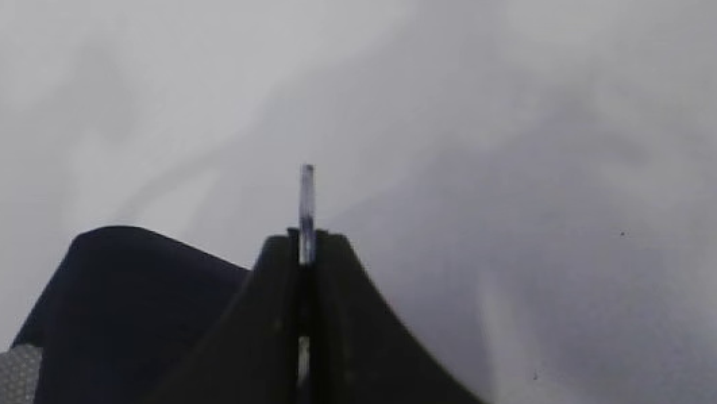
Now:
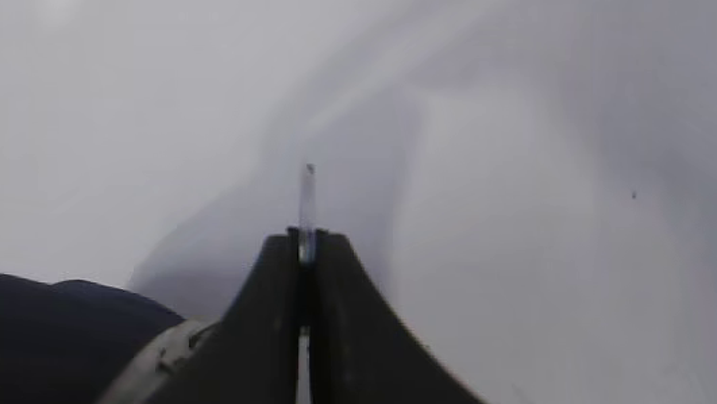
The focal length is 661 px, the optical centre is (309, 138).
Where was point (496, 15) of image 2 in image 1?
[435, 229]
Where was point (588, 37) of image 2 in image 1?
[497, 253]
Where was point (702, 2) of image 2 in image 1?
[574, 238]
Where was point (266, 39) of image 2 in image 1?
[265, 226]
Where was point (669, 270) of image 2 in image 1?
out of view
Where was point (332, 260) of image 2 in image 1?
on the gripper
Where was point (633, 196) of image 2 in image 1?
[525, 375]
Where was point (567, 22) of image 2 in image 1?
[484, 241]
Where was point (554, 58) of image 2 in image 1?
[474, 266]
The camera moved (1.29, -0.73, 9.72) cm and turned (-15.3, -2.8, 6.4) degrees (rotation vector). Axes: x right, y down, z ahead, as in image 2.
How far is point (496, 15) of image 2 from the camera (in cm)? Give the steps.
In image 1: (435, 229)
Lens distortion: small
Corrected for the turn = (435, 229) rotated by (15.3, 2.8, -6.4) degrees = (469, 35)
Shift in x = 469 - 496 = -27 px
Pixels from centre = 469 - 309 = 160 px
Depth = (focal length * move right - pixels from centre * move ahead) / shift = (661 * 1.29 - 160 * 9.72) / (-27) = (852.69 - 1555.2) / (-27) = -702.51 / (-27) = 26.0 cm
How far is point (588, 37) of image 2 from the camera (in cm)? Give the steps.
In image 1: (497, 253)
Lens distortion: small
Corrected for the turn = (497, 253) rotated by (15.3, 2.8, -6.4) degrees = (533, 52)
Shift in x = 533 - 588 = -55 px
Pixels from centre = 533 - 309 = 224 px
Depth = (focal length * move right - pixels from centre * move ahead) / shift = (661 * 1.29 - 224 * 9.72) / (-55) = (852.69 - 2177.28) / (-55) = -1324.59 / (-55) = 24.1 cm
